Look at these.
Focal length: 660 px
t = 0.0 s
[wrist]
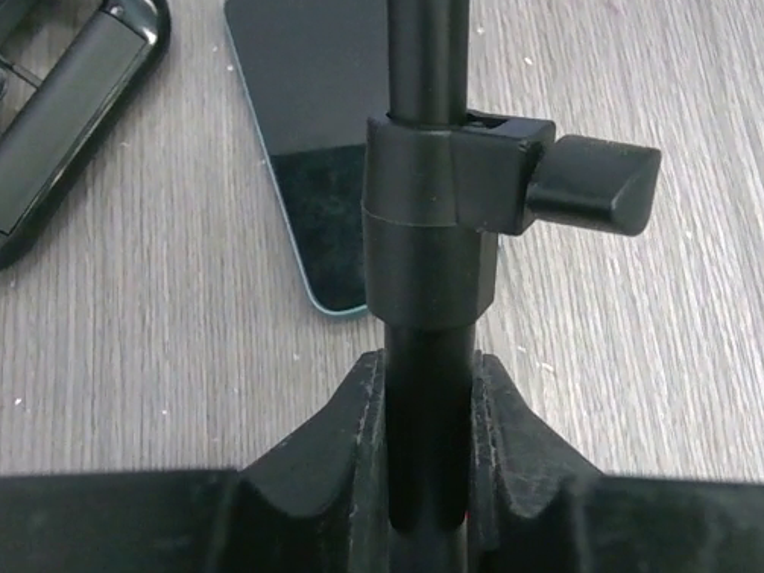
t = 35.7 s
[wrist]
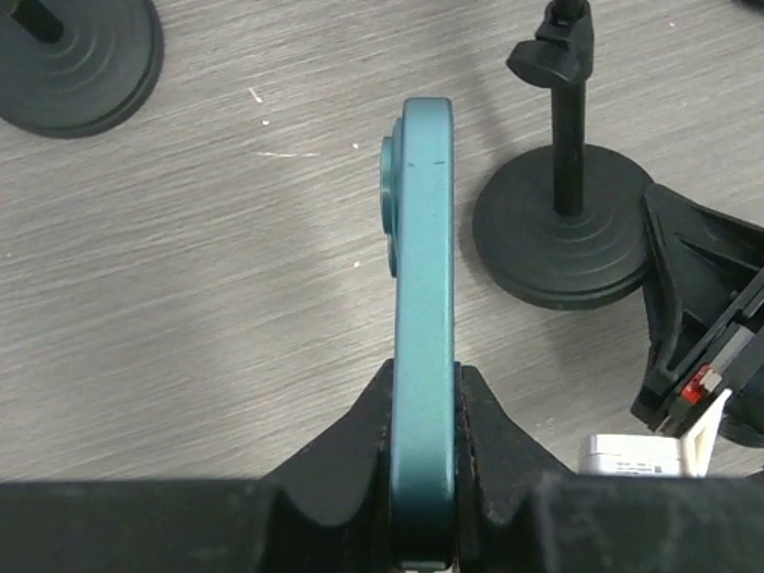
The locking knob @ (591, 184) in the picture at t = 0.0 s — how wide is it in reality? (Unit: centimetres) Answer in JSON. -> {"answer_cm": 1.6}
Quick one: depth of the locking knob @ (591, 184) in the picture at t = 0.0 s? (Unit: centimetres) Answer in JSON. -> {"answer_cm": 8.6}
